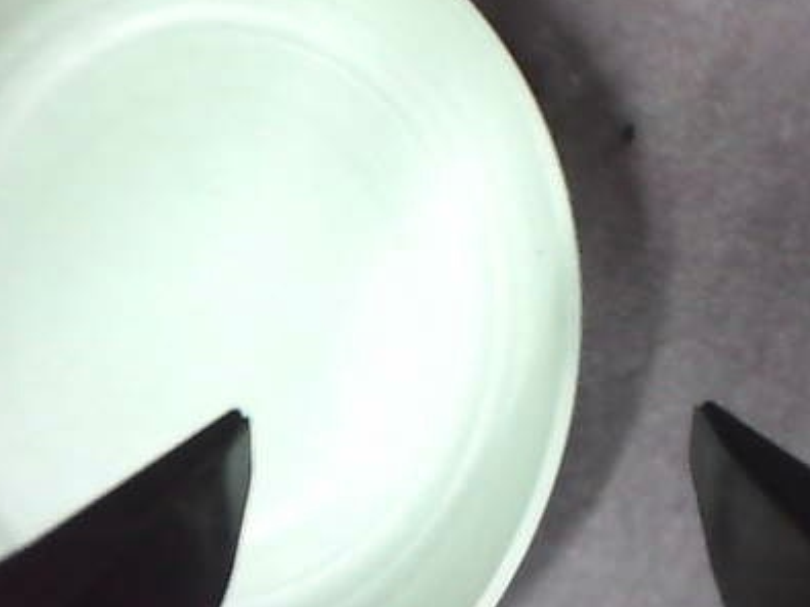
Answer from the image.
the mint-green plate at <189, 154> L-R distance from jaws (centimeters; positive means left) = 7
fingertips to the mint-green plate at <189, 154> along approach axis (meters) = 0.12
